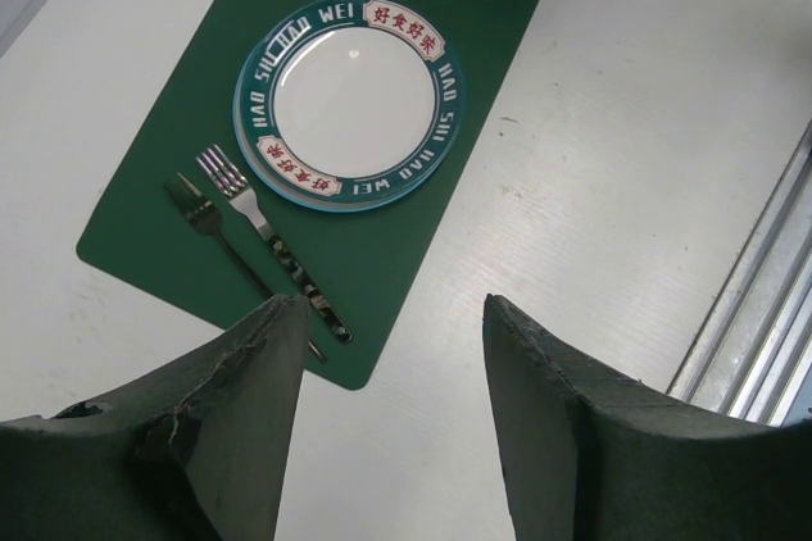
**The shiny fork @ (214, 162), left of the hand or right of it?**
Left

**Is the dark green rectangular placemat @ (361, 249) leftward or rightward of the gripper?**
Left

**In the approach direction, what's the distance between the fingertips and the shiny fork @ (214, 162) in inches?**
Roughly 12.7 in

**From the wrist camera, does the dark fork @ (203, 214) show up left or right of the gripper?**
Left

